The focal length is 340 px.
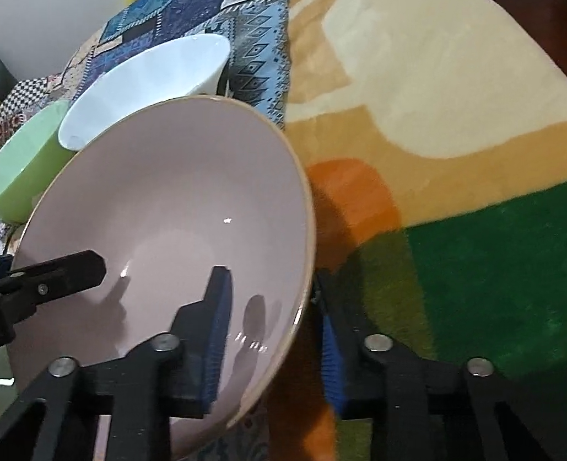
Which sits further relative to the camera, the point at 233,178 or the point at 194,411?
the point at 233,178

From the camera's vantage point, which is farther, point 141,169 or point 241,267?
point 141,169

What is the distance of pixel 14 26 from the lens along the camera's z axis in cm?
104.4

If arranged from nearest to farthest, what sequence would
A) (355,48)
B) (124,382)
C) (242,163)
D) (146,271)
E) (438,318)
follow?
(124,382), (438,318), (242,163), (146,271), (355,48)

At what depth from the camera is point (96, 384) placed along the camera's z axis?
0.067 meters

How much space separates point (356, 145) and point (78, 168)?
14.7 centimetres

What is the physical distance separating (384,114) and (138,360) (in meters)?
0.150

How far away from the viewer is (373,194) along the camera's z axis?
0.140 metres

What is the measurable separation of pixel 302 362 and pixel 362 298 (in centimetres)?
3.2

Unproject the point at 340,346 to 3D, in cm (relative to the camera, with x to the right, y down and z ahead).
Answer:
(1.4, 2.9, 8.2)

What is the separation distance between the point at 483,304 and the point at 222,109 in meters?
0.129

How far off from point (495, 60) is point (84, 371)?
0.213m

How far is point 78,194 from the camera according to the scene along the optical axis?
16.3 cm

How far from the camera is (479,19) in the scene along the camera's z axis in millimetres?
150

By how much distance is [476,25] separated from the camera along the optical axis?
0.492 feet

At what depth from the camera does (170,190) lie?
0.169m

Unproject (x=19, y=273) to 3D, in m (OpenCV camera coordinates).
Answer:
(-0.115, 0.022, 0.117)

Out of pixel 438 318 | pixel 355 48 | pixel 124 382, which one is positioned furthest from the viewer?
pixel 355 48

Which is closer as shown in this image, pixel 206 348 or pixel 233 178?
pixel 206 348

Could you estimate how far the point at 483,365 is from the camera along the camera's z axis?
0.225 ft

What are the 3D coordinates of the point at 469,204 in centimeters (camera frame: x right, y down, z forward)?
(7.3, -0.9, 11.8)

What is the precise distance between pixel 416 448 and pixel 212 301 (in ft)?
0.228

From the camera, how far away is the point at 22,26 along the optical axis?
1064 millimetres
